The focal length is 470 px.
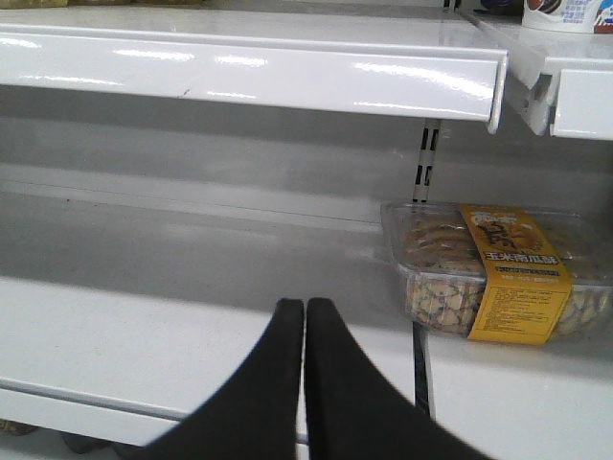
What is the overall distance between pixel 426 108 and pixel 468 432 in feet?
0.928

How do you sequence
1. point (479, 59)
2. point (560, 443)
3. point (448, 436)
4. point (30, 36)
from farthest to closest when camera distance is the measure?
point (560, 443) → point (30, 36) → point (479, 59) → point (448, 436)

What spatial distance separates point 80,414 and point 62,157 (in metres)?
0.453

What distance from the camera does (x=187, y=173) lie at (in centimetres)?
69.5

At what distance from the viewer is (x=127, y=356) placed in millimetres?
452

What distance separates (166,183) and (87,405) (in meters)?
0.372

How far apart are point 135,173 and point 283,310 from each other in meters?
0.660

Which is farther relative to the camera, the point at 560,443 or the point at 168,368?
the point at 168,368

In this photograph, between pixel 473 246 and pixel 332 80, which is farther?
pixel 473 246

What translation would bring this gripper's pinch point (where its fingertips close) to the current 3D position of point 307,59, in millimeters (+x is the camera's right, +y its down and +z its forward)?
(1, -107, 118)

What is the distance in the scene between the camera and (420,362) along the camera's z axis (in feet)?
1.488

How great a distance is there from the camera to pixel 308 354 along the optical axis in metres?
0.096

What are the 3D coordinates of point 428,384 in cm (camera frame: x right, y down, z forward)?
(11.0, 15.5, 42.6)

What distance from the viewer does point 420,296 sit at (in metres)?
0.460

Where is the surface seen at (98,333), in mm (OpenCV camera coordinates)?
(-209, 123, 480)

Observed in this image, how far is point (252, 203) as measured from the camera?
0.693m

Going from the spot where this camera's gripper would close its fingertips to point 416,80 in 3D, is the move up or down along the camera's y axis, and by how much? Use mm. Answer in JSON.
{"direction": "up", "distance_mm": 94}

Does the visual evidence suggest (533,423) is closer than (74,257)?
Yes

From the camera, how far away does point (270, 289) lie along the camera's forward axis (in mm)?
550

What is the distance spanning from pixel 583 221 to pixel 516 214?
0.245 ft

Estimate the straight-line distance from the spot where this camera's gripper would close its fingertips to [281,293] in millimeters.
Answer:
429

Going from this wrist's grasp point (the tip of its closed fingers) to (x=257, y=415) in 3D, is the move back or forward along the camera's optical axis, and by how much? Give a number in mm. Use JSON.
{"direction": "back", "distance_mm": 52}

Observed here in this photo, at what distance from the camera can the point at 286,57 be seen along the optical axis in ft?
0.789

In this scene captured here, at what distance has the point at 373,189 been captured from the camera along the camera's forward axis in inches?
25.41

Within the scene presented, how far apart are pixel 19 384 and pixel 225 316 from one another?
192mm

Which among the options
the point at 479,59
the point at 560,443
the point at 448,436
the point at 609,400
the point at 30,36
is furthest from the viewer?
the point at 609,400

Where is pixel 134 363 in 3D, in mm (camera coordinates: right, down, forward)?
(-160, 141, 445)
